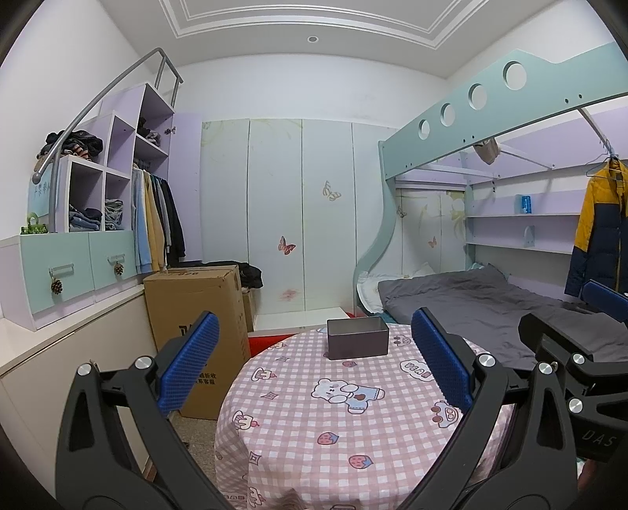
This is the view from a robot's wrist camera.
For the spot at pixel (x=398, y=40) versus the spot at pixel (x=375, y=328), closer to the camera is the spot at pixel (x=375, y=328).
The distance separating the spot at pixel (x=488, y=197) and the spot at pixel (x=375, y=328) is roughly 1.82 metres.
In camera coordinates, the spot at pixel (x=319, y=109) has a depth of 1.73 metres.
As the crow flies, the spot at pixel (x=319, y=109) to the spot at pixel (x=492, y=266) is 1.91 metres.
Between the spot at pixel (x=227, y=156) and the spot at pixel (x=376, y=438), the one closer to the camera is the spot at pixel (x=376, y=438).
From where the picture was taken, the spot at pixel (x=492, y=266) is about 1.62 metres away.
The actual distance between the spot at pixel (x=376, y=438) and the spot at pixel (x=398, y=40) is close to 2.38 metres.
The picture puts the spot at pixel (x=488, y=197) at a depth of 1.69 metres.
